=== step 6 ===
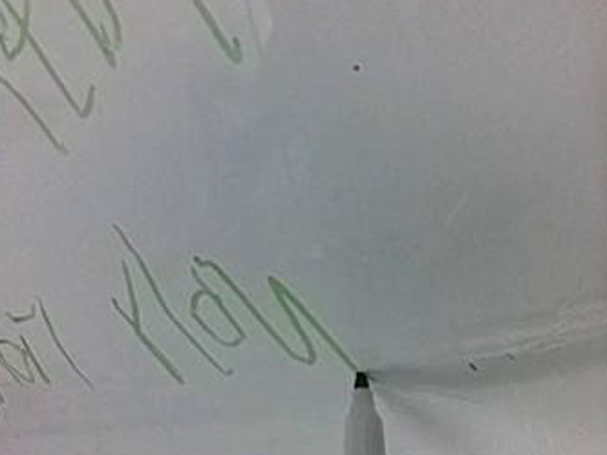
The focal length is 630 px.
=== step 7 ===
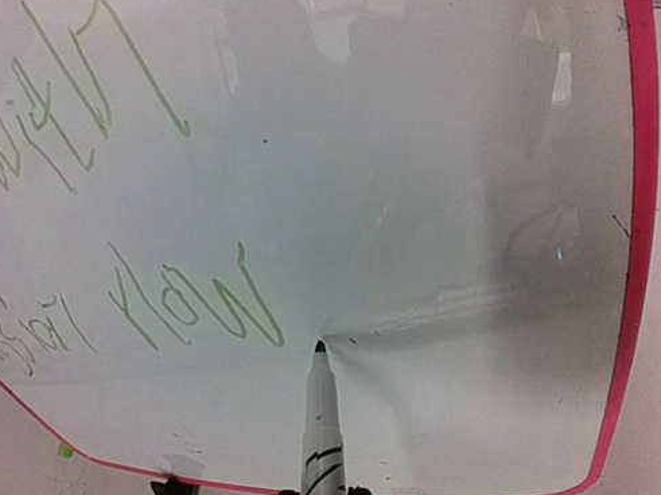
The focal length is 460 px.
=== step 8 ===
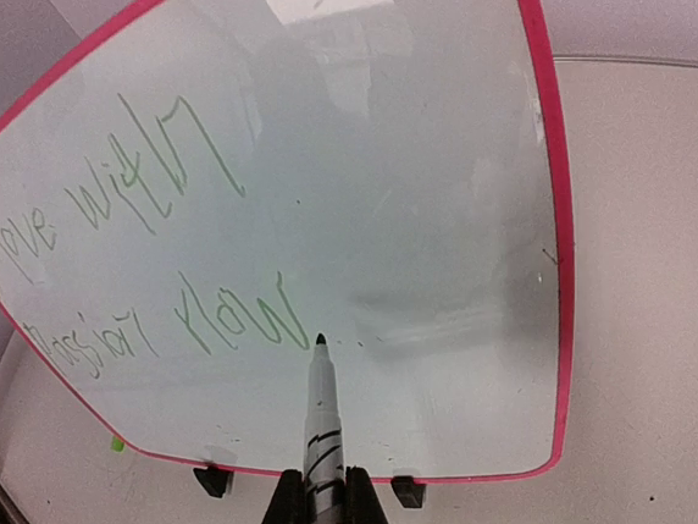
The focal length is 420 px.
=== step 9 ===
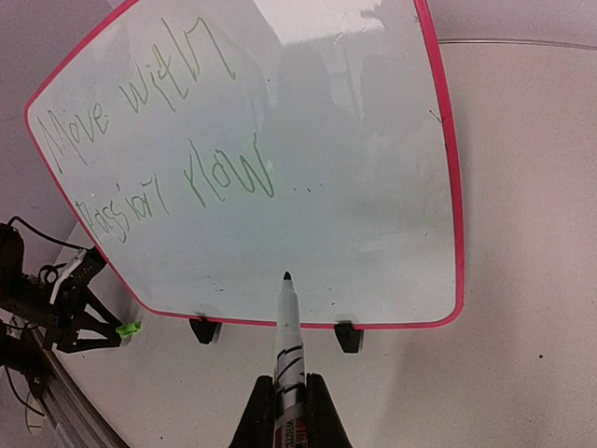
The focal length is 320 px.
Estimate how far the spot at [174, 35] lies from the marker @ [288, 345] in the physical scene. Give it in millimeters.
About 162 mm.
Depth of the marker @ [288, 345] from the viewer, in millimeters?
About 102 mm.
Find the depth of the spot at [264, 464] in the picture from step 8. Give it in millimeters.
About 267 mm.
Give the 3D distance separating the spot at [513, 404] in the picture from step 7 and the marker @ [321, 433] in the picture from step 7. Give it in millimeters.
About 73 mm.
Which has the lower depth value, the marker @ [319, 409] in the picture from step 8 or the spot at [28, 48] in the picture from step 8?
The marker @ [319, 409] in the picture from step 8.
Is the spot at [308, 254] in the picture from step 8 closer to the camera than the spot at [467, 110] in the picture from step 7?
Nope.
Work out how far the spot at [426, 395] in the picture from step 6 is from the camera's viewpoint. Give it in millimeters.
About 132 mm.
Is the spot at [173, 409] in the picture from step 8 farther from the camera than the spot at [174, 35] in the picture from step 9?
Yep.
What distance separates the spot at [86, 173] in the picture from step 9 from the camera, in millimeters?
About 241 mm.
